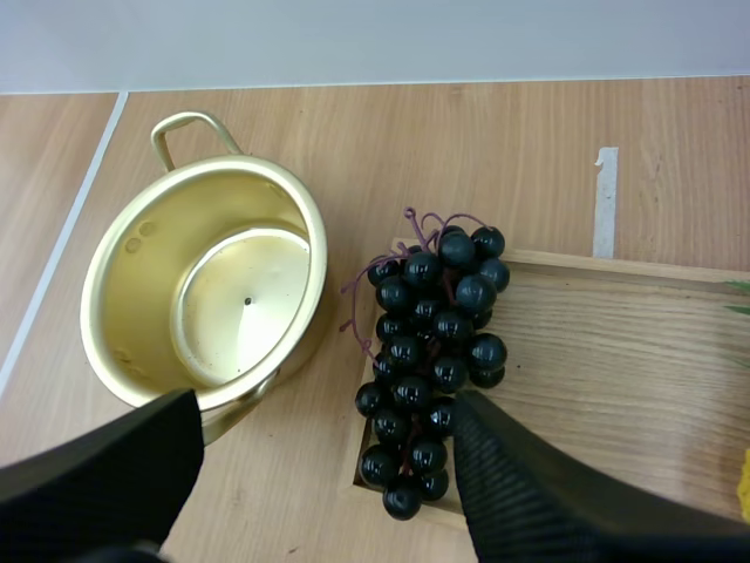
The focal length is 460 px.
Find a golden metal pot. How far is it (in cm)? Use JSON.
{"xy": [204, 284], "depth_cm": 35.1}
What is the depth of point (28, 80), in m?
0.48
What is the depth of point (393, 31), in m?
0.33
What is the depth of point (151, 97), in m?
0.45
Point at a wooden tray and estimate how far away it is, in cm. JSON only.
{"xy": [624, 374], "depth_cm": 25.3}
